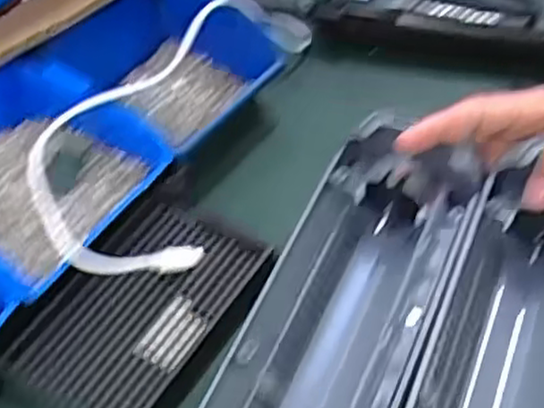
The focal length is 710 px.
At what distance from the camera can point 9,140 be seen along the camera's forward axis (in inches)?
19.25

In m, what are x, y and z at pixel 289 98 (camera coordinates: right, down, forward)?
(0.014, -0.078, 0.542)

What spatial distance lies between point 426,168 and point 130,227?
188mm

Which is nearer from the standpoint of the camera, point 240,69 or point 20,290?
point 20,290

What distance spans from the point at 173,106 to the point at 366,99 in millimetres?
142

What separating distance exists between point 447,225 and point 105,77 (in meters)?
0.298

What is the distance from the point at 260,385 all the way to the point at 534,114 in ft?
0.694

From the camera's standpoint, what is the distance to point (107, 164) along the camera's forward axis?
480mm

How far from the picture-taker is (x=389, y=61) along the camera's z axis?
543 mm

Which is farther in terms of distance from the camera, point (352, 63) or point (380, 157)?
point (352, 63)

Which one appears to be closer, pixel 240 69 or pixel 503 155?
pixel 503 155

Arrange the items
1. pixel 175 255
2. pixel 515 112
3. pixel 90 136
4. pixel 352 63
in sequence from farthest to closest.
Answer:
pixel 352 63 → pixel 90 136 → pixel 175 255 → pixel 515 112

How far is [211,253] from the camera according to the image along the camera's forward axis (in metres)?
0.440

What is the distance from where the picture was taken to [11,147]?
489mm

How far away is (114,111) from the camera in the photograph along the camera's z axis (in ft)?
1.495

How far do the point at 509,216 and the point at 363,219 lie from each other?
0.283ft

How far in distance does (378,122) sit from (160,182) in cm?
14.9

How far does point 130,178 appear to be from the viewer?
18.52 inches

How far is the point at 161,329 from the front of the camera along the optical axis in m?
0.416

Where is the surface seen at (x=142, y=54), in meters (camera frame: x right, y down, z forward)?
(-0.091, -0.109, 0.552)

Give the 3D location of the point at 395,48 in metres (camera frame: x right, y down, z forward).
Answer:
(0.093, -0.117, 0.536)

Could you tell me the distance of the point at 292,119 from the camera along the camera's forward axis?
539mm

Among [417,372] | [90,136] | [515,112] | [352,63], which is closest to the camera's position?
[417,372]
